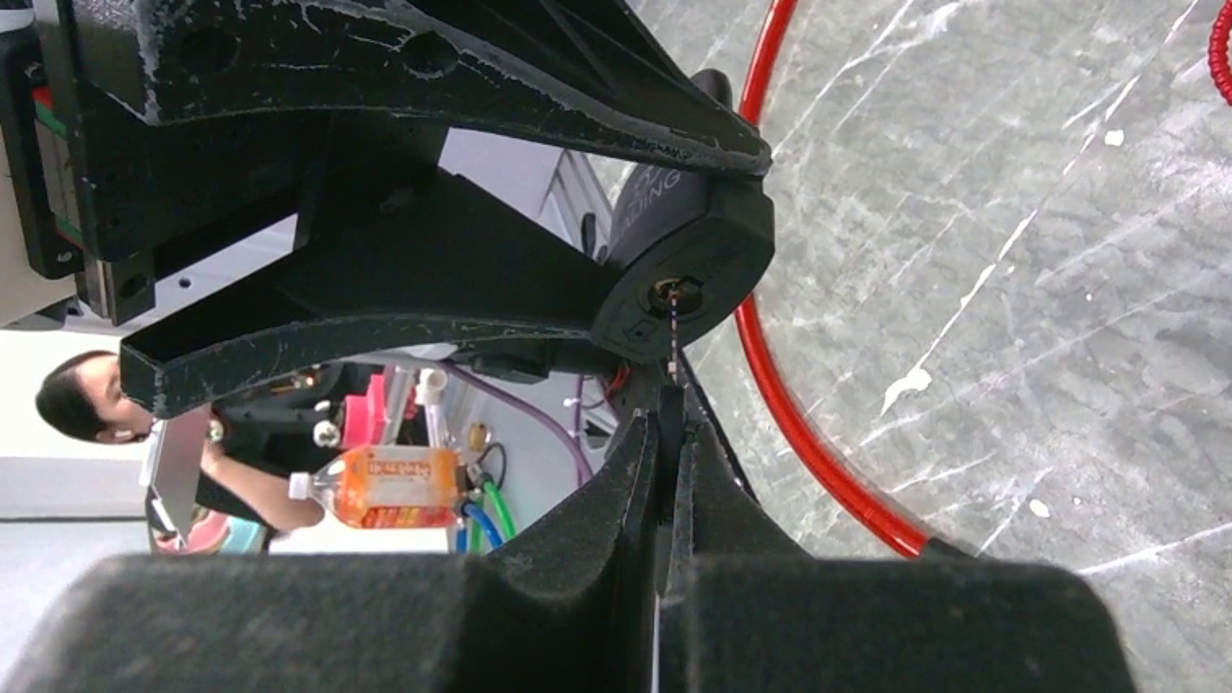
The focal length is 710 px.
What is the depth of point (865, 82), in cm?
38.4
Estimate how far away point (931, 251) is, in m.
0.330
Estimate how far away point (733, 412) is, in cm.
45.0
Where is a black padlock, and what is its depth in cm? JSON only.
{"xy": [692, 233], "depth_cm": 15.9}
